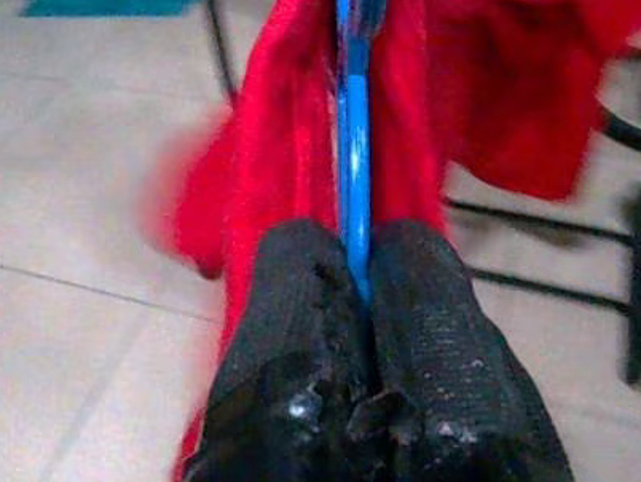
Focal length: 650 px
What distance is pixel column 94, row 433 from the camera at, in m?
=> Depth: 0.920 metres.
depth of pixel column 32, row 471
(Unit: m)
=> Roughly 0.889 metres from the viewpoint.
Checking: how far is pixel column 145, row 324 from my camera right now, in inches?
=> Estimated at 40.6 inches.
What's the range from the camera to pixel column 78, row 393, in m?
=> I'd say 0.962 metres.
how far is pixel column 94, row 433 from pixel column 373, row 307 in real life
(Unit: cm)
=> approx 93.8 centimetres
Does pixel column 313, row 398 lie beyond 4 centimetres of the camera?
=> Yep
